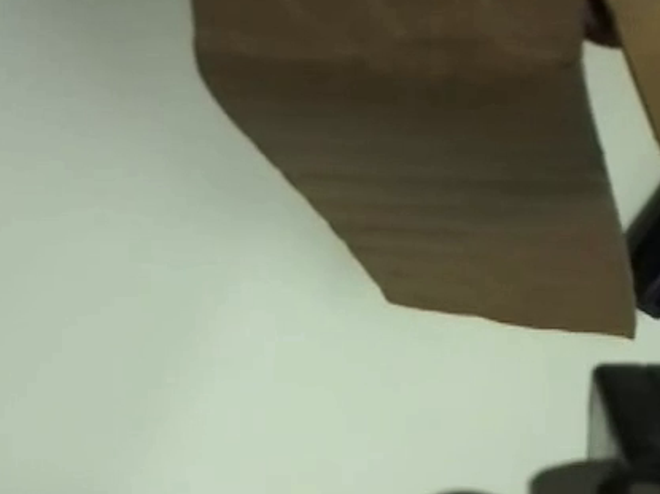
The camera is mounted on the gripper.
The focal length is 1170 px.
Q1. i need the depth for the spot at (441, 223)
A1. 219 mm

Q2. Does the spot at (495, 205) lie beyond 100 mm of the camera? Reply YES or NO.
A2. YES

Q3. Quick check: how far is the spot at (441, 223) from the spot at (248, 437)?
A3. 116 mm

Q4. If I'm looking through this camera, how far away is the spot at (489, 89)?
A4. 171 mm

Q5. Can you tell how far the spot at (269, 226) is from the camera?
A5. 290 mm

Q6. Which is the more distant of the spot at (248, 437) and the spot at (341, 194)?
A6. The spot at (248, 437)

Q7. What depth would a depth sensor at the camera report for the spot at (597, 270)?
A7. 220 mm

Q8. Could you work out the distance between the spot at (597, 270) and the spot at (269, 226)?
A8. 96 mm

